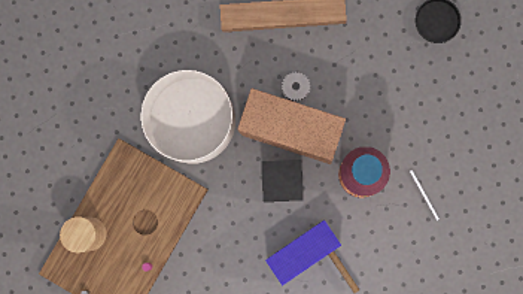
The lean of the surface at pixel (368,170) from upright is 90°.
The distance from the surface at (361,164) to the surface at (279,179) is 114 mm.
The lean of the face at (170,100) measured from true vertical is 90°.
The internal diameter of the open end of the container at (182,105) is 95 mm.
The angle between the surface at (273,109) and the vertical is 90°.
